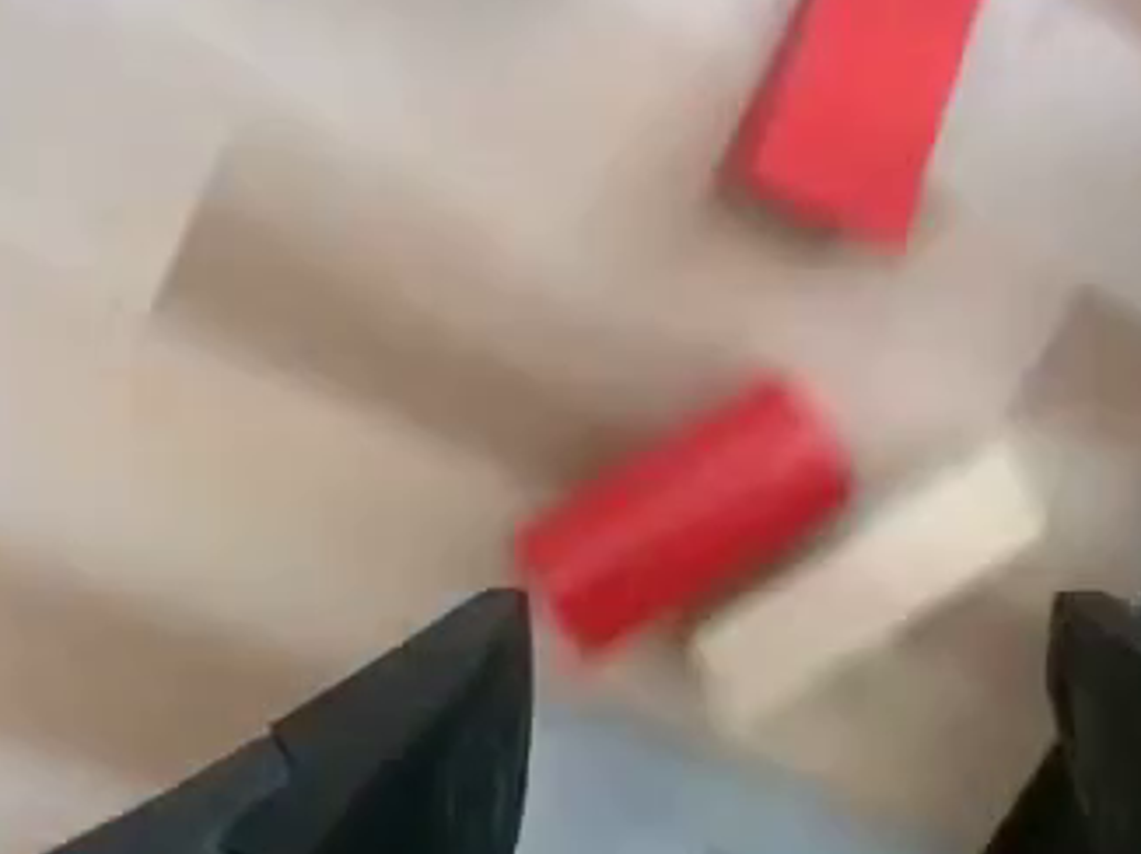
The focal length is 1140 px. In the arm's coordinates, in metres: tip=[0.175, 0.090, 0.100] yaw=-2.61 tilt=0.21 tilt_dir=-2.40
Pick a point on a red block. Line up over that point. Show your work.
Red block: pixel (684, 512)
Going straight down, the gripper lands at: (636, 351)
Offset right in the picture ~ 0.005 m
Offset up in the picture ~ -0.025 m
Picture right, in the arm's axes = (cos(yaw), sin(yaw)) = (cos(-2.61), sin(-2.61)) = (-0.862, -0.507)
Picture up, in the arm's axes = (-sin(yaw), cos(yaw)) = (0.507, -0.862)
Move = offset right * picture right + offset up * picture up = 0.005 * (-0.862, -0.507) + (-0.025) * (0.507, -0.862) = (-0.017, 0.019) m
New position = tip + move = (0.175, 0.090) + (-0.017, 0.019) = (0.158, 0.109) m
Length of the move = sqrt((-0.017)**2 + 0.019**2) = 0.025 m
Lined up before moving (within 0.02 m)? 0.025 >= 0.02, so no
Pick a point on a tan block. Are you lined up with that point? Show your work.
Tan block: pixel (866, 586)
Going straight down, the gripper lands at: (636, 351)
Offset right in the picture ~ 0.046 m
Offset up in the picture ~ -0.049 m
Picture right, in the arm's axes = (cos(yaw), sin(yaw)) = (cos(-2.61), sin(-2.61)) = (-0.862, -0.507)
Picture up, in the arm's axes = (-sin(yaw), cos(yaw)) = (0.507, -0.862)
Move = offset right * picture right + offset up * picture up = 0.046 * (-0.862, -0.507) + (-0.049) * (0.507, -0.862) = (-0.064, 0.019) m
New position = tip + move = (0.175, 0.090) + (-0.064, 0.019) = (0.111, 0.109) m
Length of the move = sqrt((-0.064)**2 + 0.019**2) = 0.067 m
Lined up (within 0.02 m)? 0.067 >= 0.02, so no
